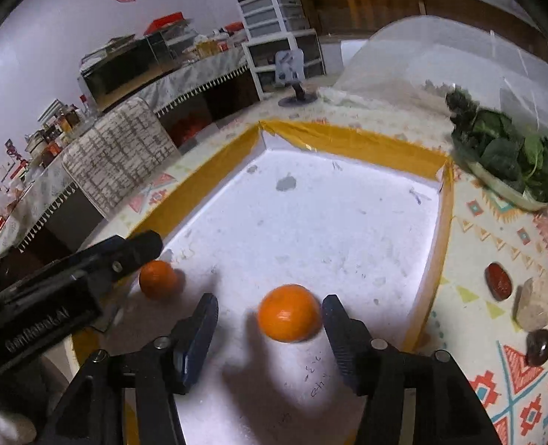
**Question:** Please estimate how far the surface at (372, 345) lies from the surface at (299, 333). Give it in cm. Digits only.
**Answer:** 5.2

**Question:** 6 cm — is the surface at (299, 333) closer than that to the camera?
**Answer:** No

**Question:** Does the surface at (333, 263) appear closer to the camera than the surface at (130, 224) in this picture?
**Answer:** Yes

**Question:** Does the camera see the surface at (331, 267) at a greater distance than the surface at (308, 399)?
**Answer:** Yes

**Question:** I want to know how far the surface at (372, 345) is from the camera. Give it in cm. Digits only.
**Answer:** 7.0

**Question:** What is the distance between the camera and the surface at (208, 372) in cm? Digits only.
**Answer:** 12.5

